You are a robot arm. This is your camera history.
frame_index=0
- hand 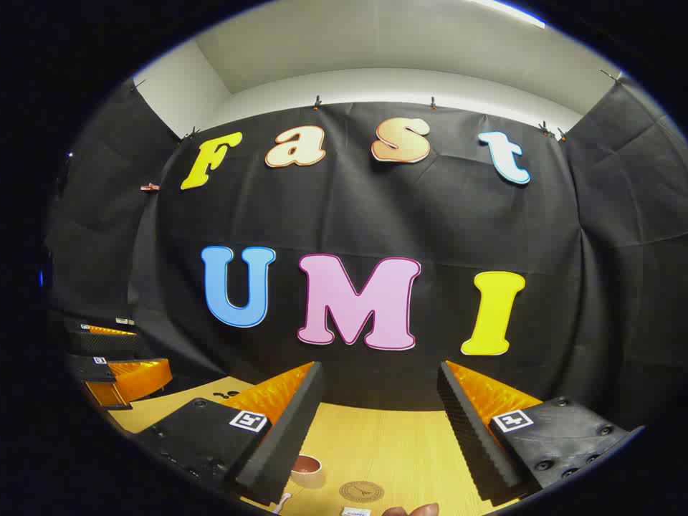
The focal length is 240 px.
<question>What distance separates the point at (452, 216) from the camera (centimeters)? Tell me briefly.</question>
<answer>Close to 61.1 cm.</answer>
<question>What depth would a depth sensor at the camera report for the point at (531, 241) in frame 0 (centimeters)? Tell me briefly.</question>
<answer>54.4 cm.</answer>
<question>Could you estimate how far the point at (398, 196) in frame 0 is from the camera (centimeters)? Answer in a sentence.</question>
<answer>Its depth is about 65.5 cm.</answer>
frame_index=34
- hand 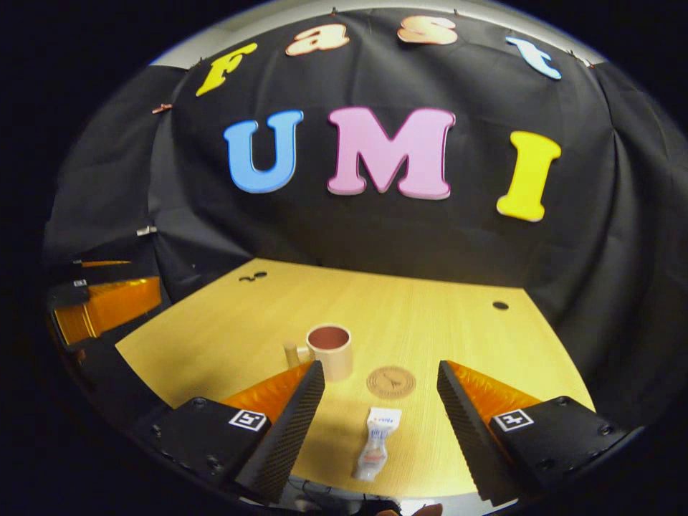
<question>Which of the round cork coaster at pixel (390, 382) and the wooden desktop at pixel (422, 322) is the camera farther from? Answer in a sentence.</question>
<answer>It would be the wooden desktop.</answer>
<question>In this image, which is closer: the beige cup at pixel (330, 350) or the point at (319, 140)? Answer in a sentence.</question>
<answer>The closer one is the beige cup at pixel (330, 350).</answer>
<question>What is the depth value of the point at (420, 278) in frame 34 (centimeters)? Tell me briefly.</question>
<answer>Roughly 75.0 cm from the viewpoint.</answer>
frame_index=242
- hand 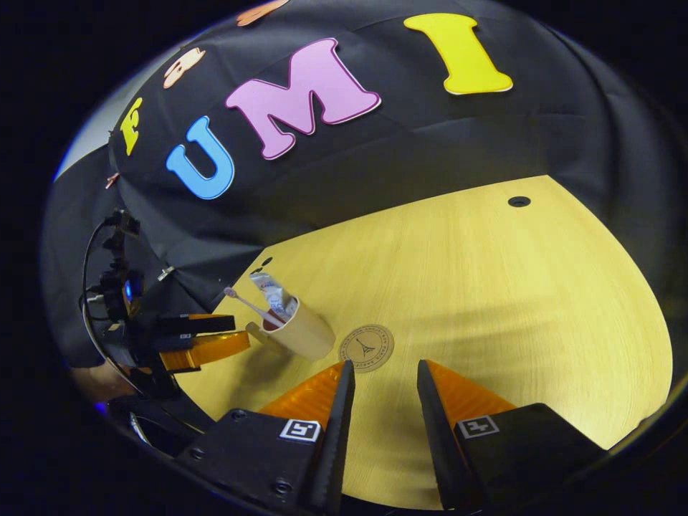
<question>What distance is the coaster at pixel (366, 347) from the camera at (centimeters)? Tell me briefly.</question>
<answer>Somewhere near 31.3 cm.</answer>
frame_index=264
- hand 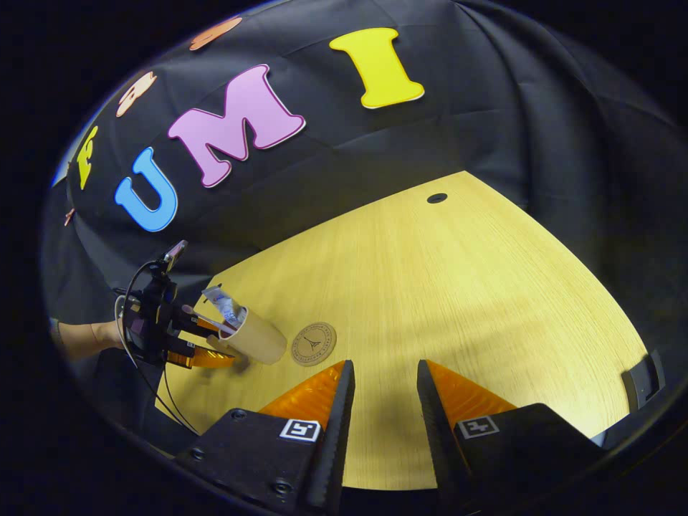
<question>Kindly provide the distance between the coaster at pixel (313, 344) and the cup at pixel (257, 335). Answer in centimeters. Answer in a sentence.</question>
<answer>It's about 9.3 cm.</answer>
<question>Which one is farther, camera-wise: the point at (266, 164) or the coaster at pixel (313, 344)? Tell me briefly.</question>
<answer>Probably the point at (266, 164).</answer>
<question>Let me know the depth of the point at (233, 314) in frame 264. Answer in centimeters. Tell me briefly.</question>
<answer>About 33.5 cm.</answer>
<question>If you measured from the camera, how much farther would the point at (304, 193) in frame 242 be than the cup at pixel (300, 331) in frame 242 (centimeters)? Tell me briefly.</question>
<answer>Roughly 37.5 cm farther from the camera.</answer>
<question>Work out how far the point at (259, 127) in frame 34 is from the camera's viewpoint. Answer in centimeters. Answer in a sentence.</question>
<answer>I'd estimate 62.5 cm.</answer>
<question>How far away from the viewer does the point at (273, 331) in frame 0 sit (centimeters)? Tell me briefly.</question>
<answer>70.7 cm, roughly.</answer>
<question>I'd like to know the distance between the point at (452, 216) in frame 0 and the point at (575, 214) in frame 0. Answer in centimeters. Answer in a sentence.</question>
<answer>It's about 51.9 cm.</answer>
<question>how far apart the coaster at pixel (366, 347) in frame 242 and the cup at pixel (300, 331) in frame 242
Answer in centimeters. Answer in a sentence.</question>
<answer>They're about 10.0 cm apart.</answer>
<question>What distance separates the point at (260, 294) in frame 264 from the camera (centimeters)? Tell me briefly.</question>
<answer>Estimated at 57.7 cm.</answer>
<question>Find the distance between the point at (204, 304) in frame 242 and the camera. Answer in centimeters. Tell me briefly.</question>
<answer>104.5 cm or so.</answer>
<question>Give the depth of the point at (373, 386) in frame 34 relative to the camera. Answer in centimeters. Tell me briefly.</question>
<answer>Close to 35.6 cm.</answer>
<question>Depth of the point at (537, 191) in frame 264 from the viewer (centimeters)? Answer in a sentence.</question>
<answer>It's 43.1 cm away.</answer>
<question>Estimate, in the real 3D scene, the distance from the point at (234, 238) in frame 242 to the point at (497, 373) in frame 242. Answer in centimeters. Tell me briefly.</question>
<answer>98.1 cm</answer>
